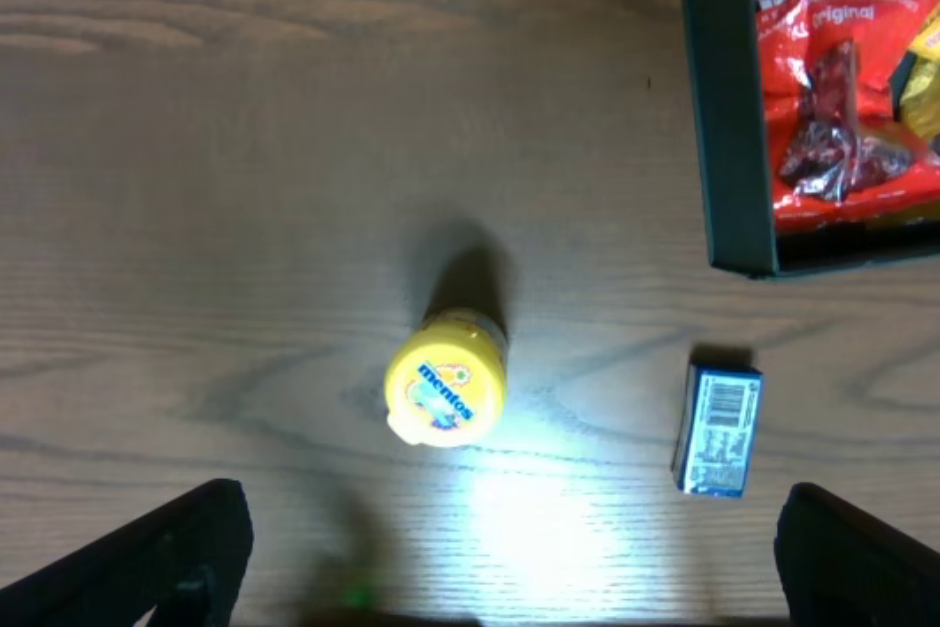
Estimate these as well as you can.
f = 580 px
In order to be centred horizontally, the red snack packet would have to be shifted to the left.
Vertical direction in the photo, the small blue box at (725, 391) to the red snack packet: up.
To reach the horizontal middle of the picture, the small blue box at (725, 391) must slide left.
